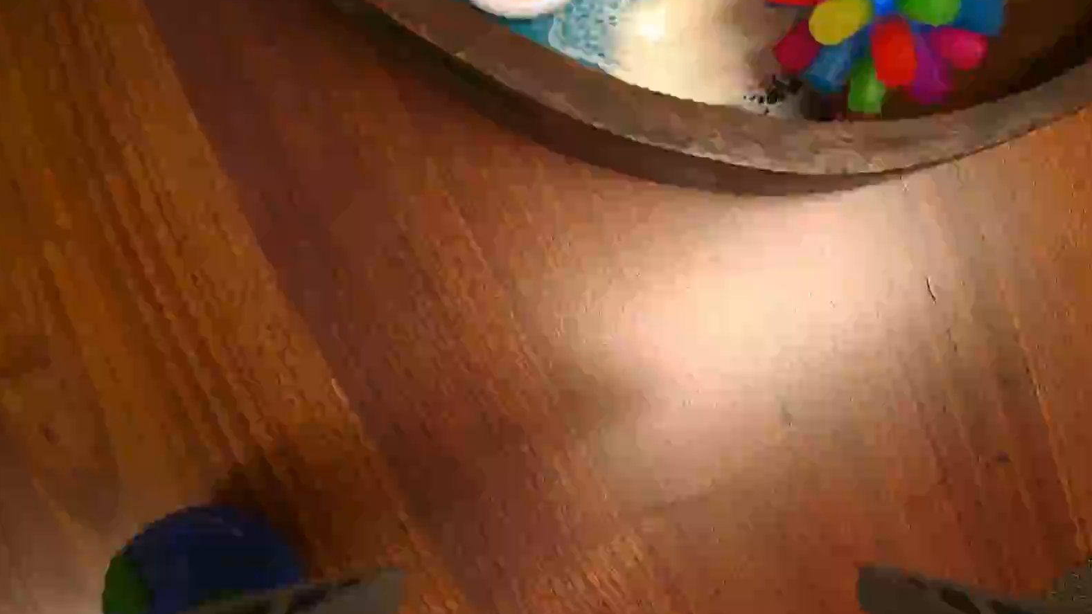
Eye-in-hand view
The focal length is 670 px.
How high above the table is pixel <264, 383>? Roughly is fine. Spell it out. zero centimetres
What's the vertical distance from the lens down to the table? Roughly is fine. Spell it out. twenty-five centimetres
